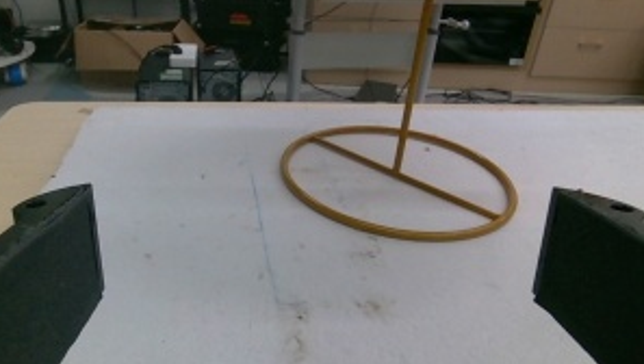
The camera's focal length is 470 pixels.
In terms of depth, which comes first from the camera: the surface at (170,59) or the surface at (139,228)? The surface at (139,228).
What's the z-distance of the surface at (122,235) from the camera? 9.7 inches.
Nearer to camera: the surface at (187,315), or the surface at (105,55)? The surface at (187,315).
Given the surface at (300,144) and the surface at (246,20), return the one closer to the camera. The surface at (300,144).
